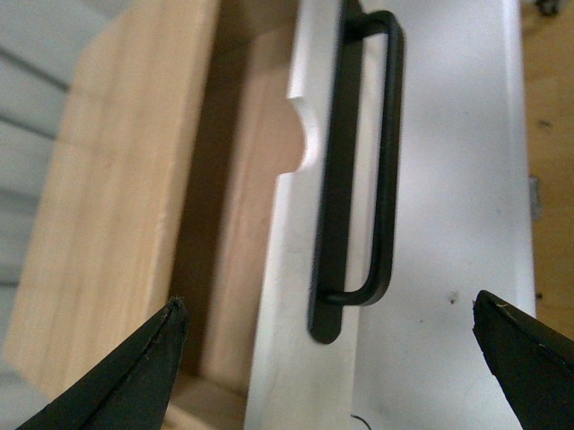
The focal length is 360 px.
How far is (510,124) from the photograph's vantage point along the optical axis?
30.0 centimetres

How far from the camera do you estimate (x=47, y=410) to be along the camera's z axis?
0.06 meters

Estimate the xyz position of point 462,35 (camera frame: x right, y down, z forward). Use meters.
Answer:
(0.172, -0.182, 0.348)

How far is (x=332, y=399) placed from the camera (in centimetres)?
18.7

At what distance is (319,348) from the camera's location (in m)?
0.18

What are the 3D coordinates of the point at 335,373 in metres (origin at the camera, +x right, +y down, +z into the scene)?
(0.026, 0.082, 0.190)

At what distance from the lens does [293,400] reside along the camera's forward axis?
163mm

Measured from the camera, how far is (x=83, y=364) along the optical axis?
0.771ft

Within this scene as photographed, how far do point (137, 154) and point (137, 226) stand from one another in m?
0.06

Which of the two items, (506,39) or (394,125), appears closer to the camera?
(394,125)

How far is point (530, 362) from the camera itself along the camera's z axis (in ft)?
0.26

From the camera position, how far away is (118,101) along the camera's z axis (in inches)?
11.85

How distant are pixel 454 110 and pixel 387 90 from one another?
185mm

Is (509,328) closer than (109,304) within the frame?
Yes

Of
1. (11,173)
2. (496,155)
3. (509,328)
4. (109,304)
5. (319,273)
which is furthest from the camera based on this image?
(11,173)

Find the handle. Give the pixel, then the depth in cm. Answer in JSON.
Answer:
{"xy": [386, 152], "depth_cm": 17.9}

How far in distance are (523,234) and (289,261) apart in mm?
214

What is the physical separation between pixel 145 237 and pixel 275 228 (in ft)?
0.31
